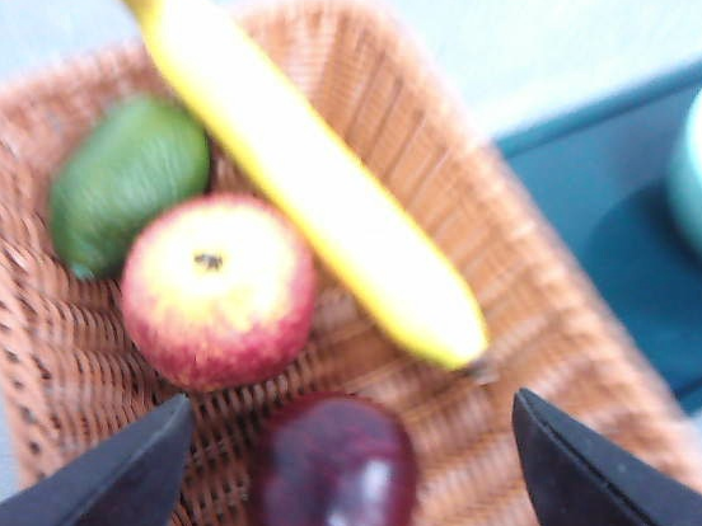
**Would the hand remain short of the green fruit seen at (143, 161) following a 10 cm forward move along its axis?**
yes

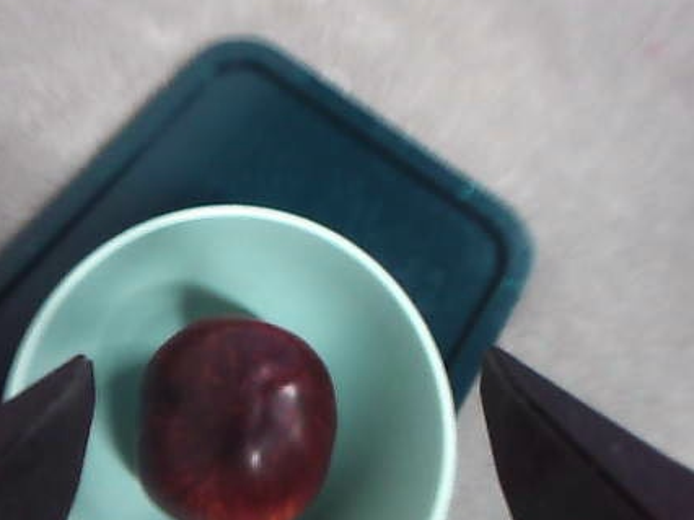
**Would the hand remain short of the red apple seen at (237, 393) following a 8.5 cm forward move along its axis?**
no

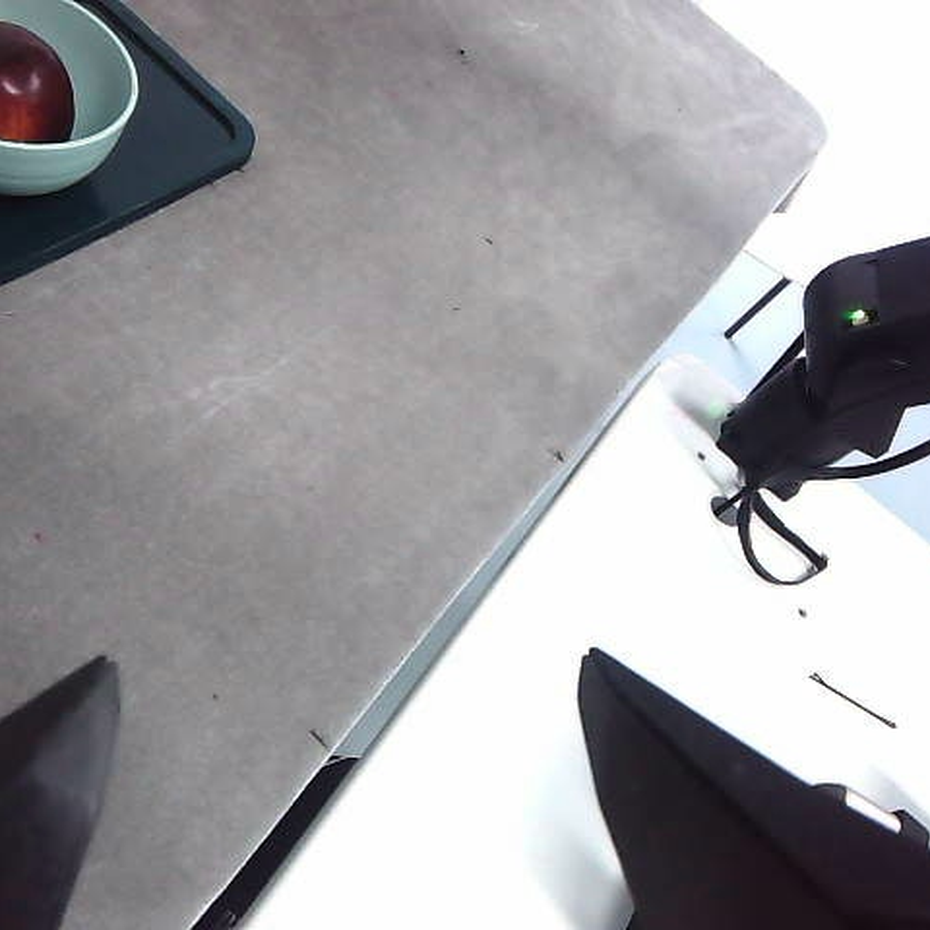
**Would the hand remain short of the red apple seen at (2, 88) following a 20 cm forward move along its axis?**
yes

